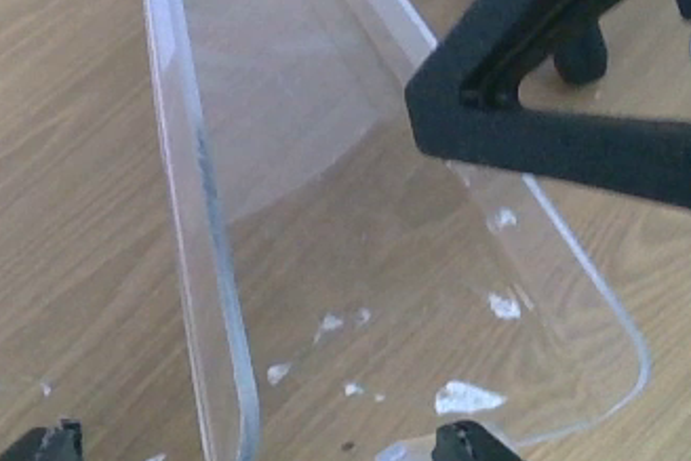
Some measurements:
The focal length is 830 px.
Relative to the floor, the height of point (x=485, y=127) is 15.4 cm.
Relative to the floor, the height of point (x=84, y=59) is 0.0 cm.
